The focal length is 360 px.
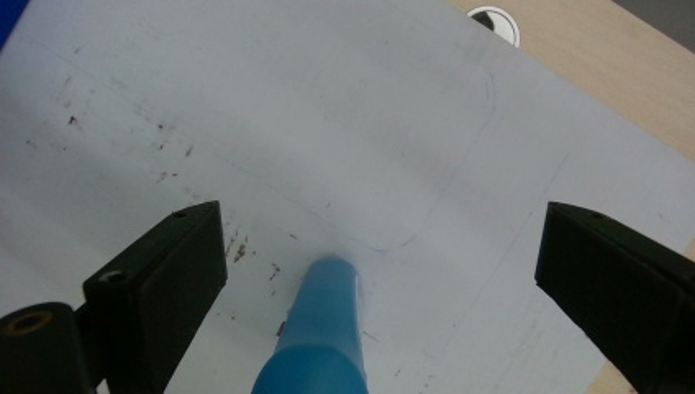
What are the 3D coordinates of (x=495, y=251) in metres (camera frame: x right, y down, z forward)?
(0.126, 0.045, 0.297)

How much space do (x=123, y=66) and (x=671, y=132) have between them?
1.495 ft

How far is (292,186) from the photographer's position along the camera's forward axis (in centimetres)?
29.7

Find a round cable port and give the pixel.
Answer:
(494, 23)

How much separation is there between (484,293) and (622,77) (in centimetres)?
20.9

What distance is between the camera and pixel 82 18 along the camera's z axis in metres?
0.293

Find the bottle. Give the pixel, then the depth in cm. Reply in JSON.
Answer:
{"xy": [317, 345], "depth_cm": 14.9}

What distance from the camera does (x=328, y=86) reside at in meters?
0.292

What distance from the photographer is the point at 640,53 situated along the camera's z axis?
0.287 metres

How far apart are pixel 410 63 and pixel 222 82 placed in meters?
0.156

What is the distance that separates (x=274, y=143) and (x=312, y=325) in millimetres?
171

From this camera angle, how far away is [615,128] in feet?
0.954

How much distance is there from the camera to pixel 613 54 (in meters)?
0.288

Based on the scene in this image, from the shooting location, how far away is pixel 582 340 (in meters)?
0.300

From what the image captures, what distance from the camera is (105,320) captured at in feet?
0.201

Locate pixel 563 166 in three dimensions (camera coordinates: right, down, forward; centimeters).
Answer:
(18.0, -2.6, 29.3)
